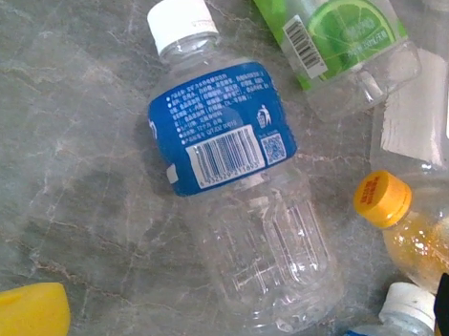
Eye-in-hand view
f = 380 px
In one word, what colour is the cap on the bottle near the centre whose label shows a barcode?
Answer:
White
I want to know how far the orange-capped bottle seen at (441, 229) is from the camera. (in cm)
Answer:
Somewhere near 21.1 cm.
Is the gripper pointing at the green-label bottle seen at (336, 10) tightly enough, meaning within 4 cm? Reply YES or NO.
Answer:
NO
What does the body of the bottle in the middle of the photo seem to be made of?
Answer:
It seems to be made of clear plastic.
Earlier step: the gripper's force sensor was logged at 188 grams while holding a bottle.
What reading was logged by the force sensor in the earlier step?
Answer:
The force sensor was logged at 188 grams.
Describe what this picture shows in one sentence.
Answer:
Several drink bottles, including ones with blue and green labels and one with an orange cap, lie on a grey marbled surface, with a yellow object at the lower left.
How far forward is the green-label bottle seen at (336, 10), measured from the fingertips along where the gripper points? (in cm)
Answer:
The green-label bottle seen at (336, 10): 13.7 cm.
